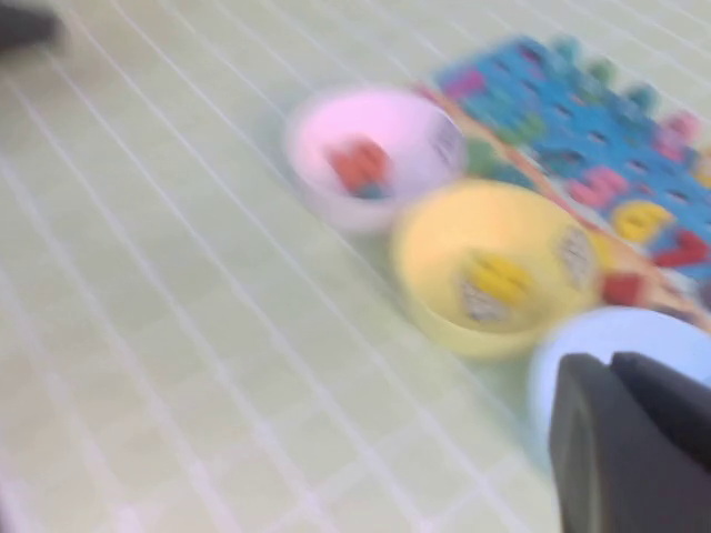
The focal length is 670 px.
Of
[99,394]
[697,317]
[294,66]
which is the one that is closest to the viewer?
[99,394]

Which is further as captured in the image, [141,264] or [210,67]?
[210,67]

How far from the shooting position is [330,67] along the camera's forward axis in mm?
573

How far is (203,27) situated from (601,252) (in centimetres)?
38.8

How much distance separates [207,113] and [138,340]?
21.0 cm

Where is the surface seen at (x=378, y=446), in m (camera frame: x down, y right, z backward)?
(0.095, 0.017, -0.368)

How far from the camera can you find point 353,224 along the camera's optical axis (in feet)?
1.48

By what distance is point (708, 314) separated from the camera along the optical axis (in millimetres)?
426

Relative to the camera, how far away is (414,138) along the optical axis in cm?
50.3

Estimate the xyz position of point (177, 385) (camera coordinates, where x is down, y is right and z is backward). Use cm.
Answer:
(6.4, -9.7, -38.4)

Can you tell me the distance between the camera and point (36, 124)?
0.51 m

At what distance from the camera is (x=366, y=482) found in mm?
356

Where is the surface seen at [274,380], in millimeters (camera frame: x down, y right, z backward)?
(62, -42, -390)

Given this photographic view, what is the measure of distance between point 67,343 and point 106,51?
0.29m

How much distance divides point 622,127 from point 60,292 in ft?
1.40

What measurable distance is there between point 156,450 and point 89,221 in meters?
0.17

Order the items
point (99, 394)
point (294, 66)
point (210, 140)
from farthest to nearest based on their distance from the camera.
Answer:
point (294, 66)
point (210, 140)
point (99, 394)

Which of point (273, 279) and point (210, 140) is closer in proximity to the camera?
point (273, 279)

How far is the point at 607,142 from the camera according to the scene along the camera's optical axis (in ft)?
1.70

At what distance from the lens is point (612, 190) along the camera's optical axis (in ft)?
1.59

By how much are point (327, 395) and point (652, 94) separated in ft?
1.26

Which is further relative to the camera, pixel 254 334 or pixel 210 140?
pixel 210 140

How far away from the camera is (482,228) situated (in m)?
0.45
